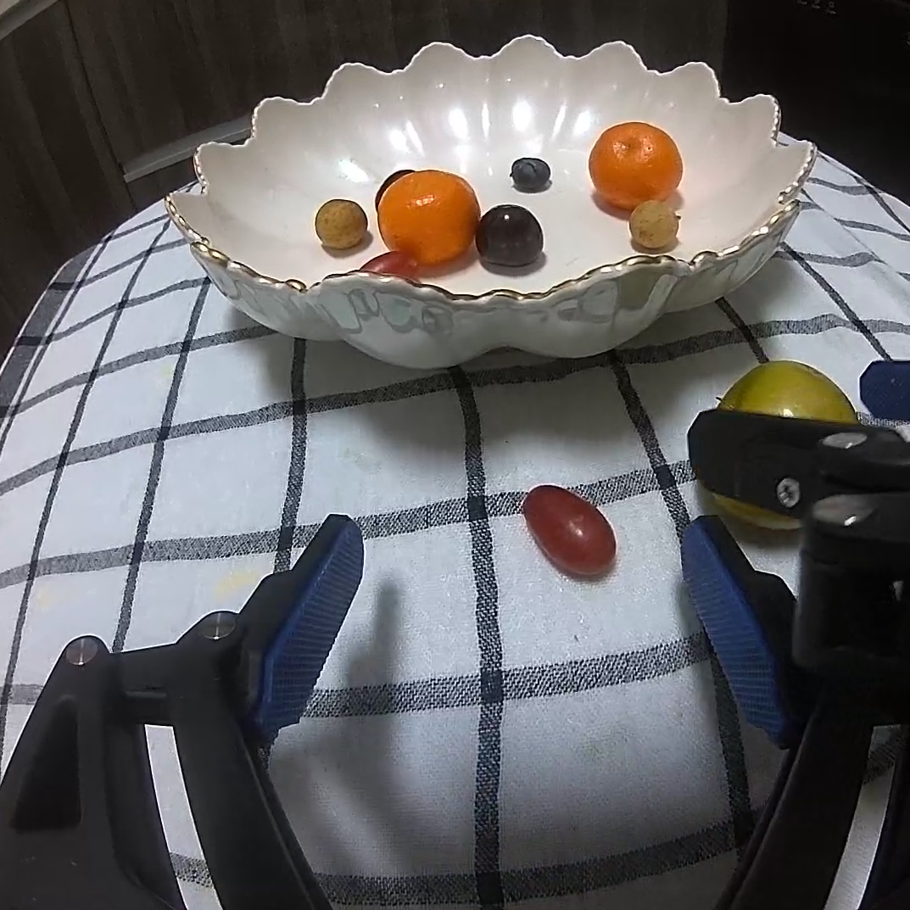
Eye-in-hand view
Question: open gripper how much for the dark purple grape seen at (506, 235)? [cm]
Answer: Probably around 2.7cm.

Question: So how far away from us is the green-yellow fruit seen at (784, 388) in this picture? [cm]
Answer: I'd say 12.2cm.

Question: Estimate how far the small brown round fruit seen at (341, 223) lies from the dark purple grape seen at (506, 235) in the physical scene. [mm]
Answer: Looks like 79mm.

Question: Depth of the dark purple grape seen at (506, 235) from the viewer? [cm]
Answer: I'd estimate 20.5cm.

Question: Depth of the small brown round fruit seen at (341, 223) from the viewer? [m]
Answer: The camera is 0.220m from the small brown round fruit seen at (341, 223).

